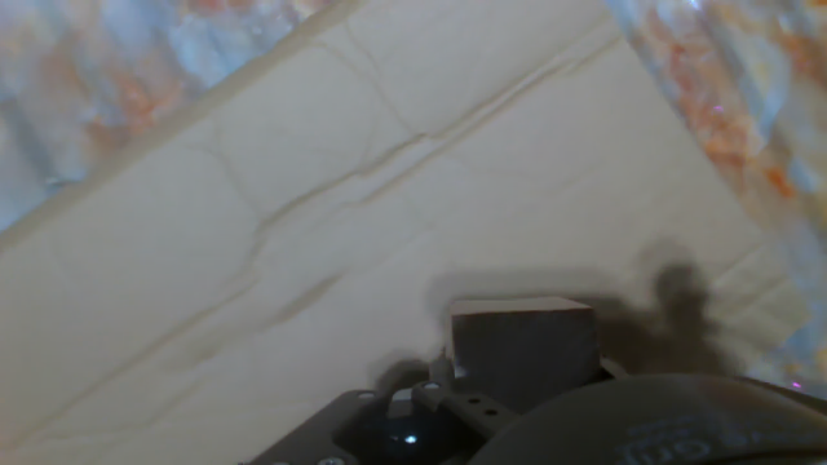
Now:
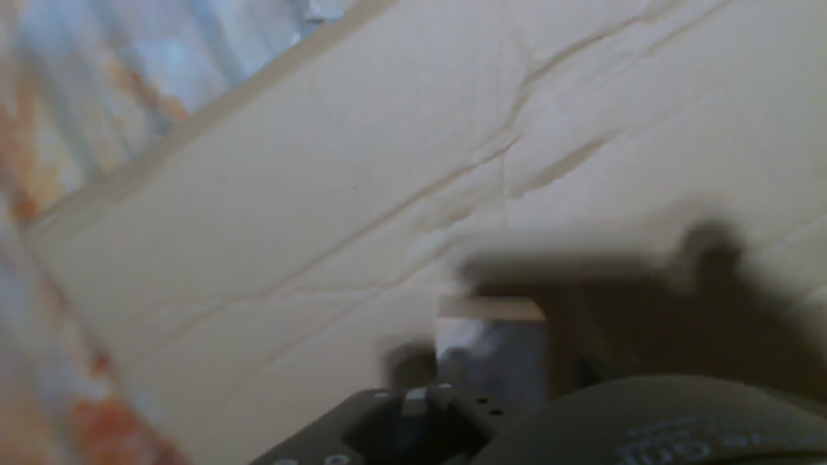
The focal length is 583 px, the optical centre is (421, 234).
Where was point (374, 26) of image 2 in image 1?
[116, 186]
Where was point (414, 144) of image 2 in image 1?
[160, 289]
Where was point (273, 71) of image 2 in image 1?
[24, 229]
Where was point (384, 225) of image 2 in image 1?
[136, 366]
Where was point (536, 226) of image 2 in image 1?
[281, 357]
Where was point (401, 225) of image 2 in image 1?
[152, 365]
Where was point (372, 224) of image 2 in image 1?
[124, 365]
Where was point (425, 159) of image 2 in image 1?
[172, 302]
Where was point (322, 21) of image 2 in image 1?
[64, 184]
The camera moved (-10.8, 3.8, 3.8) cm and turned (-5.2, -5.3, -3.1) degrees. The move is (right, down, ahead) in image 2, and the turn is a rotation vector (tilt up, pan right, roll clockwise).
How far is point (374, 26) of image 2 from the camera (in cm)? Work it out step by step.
Match in image 1: (116, 186)
Lens distortion: small
Without the rotation = (116, 186) rotated by (5.2, 5.3, 3.1) degrees = (183, 121)
Disparity in x = 183 − 374 = -191 px
Pixels from centre = 183 − 421 = -238 px
Depth = (focal length × move right − pixels from centre × move ahead) ÷ disparity = (583 × (-10.8) − (-238) × 3.8) ÷ (-191) = (-6296.4 − (-904.4)) ÷ (-191) = -5392 ÷ (-191) = 28.2 cm
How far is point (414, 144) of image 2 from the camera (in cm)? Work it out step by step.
Match in image 1: (160, 289)
Lens distortion: small
Without the rotation = (160, 289) rotated by (5.2, 5.3, 3.1) degrees = (222, 223)
Disparity in x = 222 − 414 = -192 px
Pixels from centre = 222 − 421 = -199 px
Depth = (focal length × move right − pixels from centre × move ahead) ÷ disparity = (583 × (-10.8) − (-199) × 3.8) ÷ (-192) = (-6296.4 − (-756.2)) ÷ (-192) = -5540.2 ÷ (-192) = 28.9 cm
